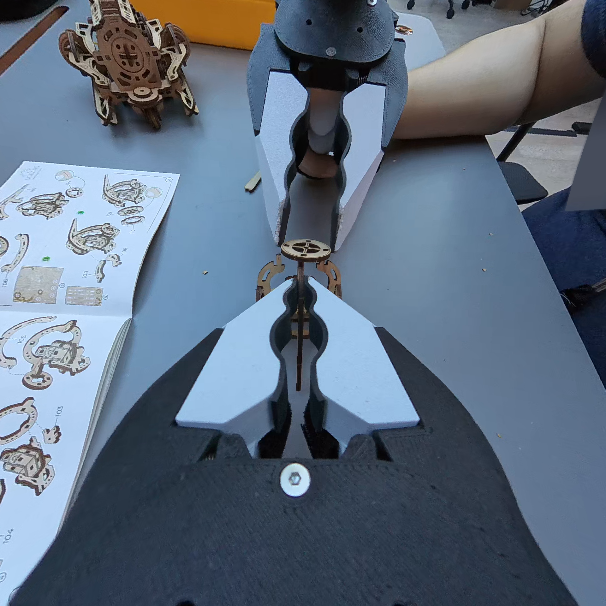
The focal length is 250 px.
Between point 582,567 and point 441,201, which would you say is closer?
point 582,567

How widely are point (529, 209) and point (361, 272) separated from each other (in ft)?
0.953

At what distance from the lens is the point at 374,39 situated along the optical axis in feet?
0.496

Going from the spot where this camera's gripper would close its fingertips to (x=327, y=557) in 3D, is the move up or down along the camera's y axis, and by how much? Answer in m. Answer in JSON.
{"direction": "down", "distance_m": 0.055}

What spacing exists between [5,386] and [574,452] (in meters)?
0.359

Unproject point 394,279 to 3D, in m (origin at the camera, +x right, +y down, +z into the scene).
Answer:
(0.078, -0.020, 0.217)

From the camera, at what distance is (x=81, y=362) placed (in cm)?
15.7

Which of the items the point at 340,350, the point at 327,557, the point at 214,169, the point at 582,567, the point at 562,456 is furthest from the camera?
the point at 214,169

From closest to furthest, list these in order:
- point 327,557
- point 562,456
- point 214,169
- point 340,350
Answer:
point 327,557
point 340,350
point 562,456
point 214,169

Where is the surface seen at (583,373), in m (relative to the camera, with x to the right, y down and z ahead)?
(0.214, 0.054, 0.194)

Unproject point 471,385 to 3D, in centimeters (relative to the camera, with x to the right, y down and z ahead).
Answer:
(12.1, 6.0, 18.3)

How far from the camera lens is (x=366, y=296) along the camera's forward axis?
207mm

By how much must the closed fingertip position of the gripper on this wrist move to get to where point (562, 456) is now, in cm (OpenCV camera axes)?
(17.2, 11.6, 1.5)

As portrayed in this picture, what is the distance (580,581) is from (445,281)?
19.3 cm

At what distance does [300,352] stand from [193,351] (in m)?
0.075

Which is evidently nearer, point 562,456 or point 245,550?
point 245,550

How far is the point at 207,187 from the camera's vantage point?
24.4 centimetres

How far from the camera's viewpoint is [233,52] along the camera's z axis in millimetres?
360

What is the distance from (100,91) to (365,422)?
1.194ft

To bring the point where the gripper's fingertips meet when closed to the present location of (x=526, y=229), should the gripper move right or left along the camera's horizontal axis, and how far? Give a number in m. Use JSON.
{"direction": "right", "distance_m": 0.226}

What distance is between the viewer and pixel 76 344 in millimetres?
162

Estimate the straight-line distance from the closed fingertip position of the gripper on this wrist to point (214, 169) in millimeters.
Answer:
181

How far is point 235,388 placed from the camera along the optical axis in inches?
2.89

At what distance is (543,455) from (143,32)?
1.534 ft

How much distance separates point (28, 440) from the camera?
14.1 centimetres

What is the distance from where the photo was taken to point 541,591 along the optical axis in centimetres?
4.0

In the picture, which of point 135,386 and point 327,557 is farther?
point 135,386
